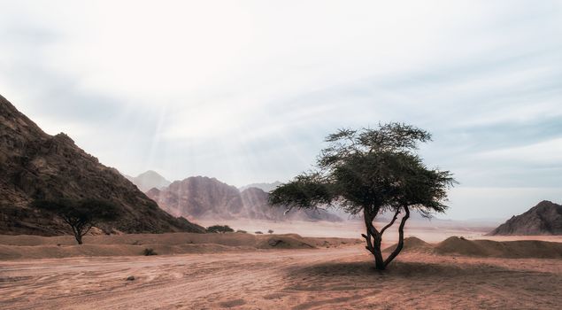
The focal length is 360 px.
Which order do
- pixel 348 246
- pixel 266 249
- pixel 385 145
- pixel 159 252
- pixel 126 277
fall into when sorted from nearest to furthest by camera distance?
1. pixel 126 277
2. pixel 385 145
3. pixel 159 252
4. pixel 266 249
5. pixel 348 246

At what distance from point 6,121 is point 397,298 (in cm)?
6716

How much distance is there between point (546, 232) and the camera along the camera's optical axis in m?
70.6

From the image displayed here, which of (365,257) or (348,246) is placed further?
(348,246)

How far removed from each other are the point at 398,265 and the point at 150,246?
21362mm

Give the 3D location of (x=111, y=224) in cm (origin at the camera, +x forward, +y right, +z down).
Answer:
(5869, -2804, 1146)

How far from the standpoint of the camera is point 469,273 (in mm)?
17297

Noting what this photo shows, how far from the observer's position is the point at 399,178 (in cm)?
1680

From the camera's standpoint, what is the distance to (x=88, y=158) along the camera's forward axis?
7012cm

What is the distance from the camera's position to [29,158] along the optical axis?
56.7 meters

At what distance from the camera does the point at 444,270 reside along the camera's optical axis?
704 inches

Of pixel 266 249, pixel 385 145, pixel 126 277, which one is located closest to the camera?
pixel 126 277

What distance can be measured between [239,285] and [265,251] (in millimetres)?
23111

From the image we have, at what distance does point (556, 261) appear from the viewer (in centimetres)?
2292

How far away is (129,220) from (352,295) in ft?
195

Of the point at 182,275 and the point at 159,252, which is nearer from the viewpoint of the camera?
the point at 182,275

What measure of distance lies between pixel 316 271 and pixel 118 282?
29.8ft

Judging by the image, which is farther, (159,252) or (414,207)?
(159,252)

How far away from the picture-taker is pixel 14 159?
54594 millimetres

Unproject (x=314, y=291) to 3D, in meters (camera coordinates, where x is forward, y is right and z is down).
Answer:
(12.24, 1.16, 4.71)

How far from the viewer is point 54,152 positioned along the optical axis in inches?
2431

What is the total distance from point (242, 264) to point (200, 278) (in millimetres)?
6322

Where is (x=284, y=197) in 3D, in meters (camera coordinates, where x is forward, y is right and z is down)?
(24.08, 0.24, 2.85)
